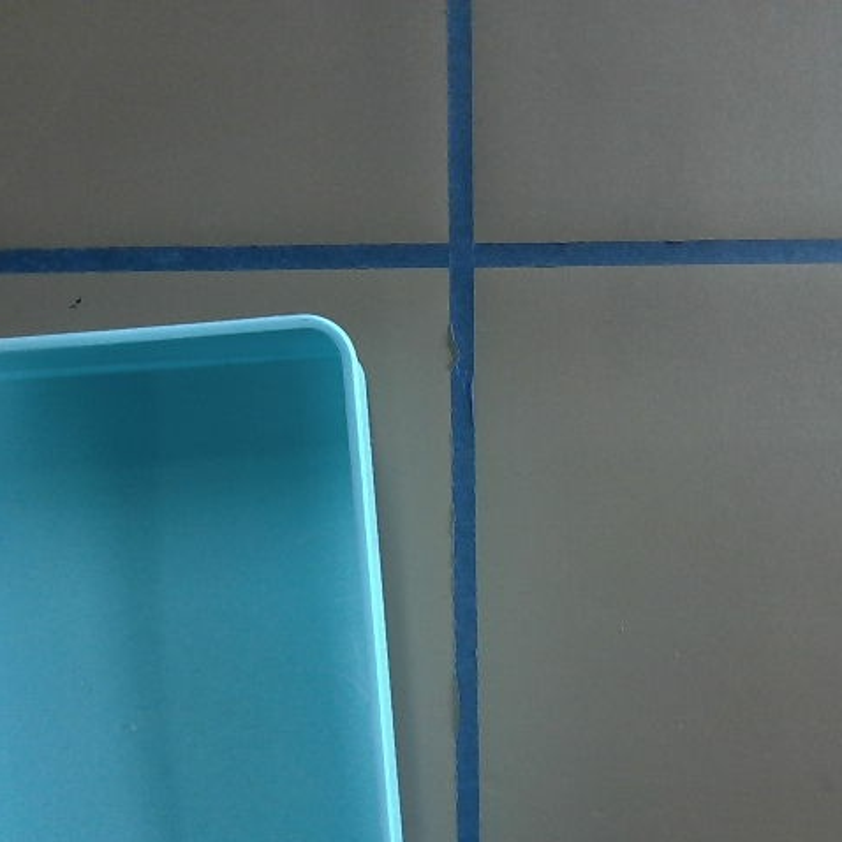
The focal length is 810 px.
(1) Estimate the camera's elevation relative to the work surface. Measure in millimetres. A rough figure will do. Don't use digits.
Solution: three hundred forty-nine millimetres
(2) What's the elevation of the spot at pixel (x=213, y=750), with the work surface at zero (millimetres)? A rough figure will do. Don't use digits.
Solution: zero millimetres
